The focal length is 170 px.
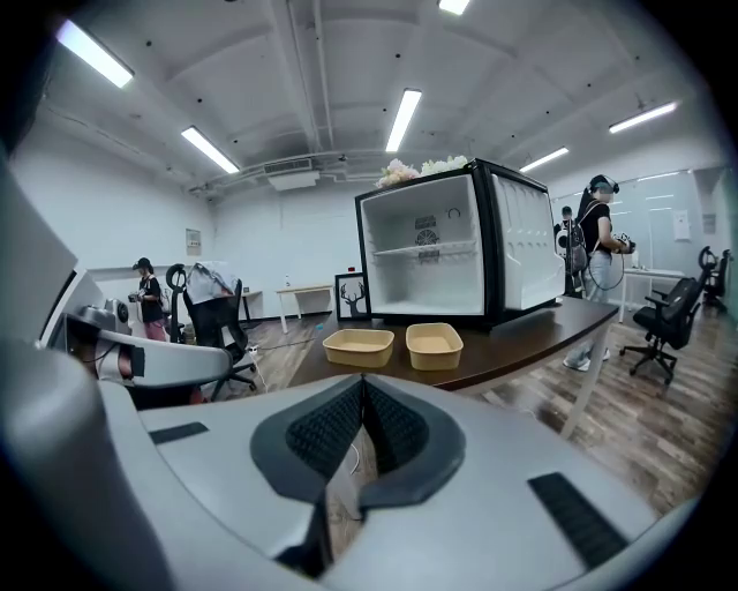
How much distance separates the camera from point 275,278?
3.620 metres

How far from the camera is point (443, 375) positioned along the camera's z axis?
30.1 centimetres

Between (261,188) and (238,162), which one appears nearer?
(238,162)

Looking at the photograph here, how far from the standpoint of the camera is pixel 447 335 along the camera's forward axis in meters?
0.430

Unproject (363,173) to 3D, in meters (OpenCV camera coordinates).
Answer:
(-0.038, -2.388, 3.180)

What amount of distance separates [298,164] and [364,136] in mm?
1397

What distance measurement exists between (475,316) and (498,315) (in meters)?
0.072

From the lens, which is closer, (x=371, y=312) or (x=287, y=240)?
(x=371, y=312)

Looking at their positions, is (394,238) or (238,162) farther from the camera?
(238,162)

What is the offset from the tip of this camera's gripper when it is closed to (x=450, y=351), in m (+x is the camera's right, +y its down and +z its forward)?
(0.171, 0.065, 0.201)

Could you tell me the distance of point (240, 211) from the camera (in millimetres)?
3396

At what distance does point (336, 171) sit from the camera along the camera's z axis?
3.081 metres

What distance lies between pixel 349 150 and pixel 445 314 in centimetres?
336.3

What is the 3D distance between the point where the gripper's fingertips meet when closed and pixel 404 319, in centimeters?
50.5

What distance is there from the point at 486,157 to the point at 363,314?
16.877 feet

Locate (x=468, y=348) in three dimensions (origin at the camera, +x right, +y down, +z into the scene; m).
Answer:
(0.255, 0.142, 0.383)

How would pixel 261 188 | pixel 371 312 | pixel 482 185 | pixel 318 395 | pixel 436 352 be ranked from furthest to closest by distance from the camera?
pixel 261 188 > pixel 371 312 > pixel 482 185 > pixel 436 352 > pixel 318 395

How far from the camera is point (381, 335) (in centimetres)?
46.1

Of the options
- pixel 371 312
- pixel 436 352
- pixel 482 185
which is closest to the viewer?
pixel 436 352

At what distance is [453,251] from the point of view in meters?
0.661

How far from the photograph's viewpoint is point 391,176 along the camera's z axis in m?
0.531

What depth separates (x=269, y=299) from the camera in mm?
3654

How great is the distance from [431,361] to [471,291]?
450 mm

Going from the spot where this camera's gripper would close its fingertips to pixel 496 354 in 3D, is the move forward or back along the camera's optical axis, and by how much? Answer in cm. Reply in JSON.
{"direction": "forward", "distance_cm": 22.1}

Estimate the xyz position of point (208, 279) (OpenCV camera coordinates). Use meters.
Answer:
(-1.152, -0.077, 1.019)

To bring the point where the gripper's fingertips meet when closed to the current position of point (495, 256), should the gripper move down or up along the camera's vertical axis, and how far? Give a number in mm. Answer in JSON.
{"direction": "up", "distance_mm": 141}

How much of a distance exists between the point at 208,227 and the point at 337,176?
10.652ft
